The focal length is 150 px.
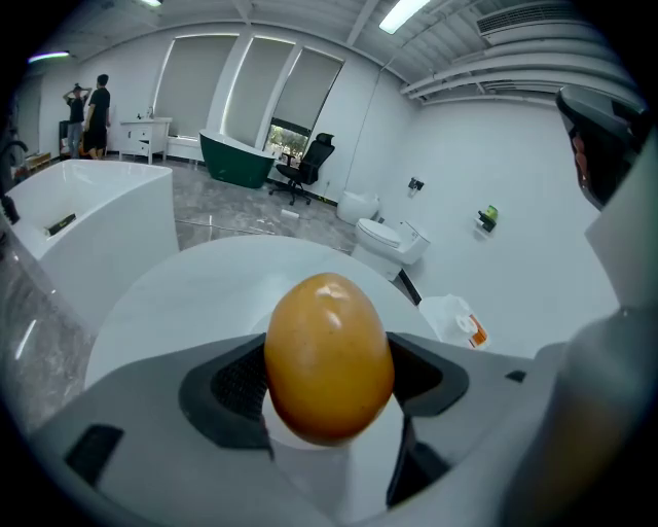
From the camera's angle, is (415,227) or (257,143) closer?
(415,227)

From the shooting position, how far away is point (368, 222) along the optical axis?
4.752 ft

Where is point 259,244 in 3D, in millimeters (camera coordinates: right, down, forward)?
(-122, -27, 258)

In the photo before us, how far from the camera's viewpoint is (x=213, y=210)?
4.229 feet

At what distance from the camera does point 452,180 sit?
1.323 metres

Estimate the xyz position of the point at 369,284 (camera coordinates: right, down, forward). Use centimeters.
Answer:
(7.9, 4.8, 29.7)

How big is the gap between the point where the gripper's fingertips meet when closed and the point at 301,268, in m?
0.165

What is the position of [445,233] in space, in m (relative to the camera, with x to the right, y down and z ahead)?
(1.192, -0.276, 1.360)

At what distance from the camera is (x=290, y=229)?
1.611m

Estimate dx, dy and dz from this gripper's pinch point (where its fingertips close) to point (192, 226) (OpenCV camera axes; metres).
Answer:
(-1.129, -0.325, 0.908)

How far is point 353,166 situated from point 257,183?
163.3 centimetres

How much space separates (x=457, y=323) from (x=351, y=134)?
114.31 inches

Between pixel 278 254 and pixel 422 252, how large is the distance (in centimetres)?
148.0

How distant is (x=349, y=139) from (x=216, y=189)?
2.187m

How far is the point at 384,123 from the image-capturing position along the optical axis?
205.3 cm

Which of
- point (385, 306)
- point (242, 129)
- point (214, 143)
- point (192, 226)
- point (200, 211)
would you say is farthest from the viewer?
point (242, 129)

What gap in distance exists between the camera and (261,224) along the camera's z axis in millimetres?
1446

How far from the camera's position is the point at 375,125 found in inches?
81.77

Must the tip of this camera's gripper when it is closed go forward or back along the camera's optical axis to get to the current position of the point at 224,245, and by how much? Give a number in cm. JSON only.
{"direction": "forward", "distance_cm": 11.0}

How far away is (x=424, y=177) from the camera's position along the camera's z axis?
1.716 m

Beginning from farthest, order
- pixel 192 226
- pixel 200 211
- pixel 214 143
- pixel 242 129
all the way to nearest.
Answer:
pixel 242 129
pixel 214 143
pixel 200 211
pixel 192 226

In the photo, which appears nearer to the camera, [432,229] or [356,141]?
[432,229]

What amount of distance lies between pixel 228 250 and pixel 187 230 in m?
1.249

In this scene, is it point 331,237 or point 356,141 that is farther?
point 356,141

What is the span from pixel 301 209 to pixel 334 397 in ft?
7.385

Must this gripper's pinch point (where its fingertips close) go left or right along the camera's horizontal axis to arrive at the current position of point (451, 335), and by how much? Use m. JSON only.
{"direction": "right", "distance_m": 0.492}

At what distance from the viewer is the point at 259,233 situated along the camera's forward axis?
4.398 ft
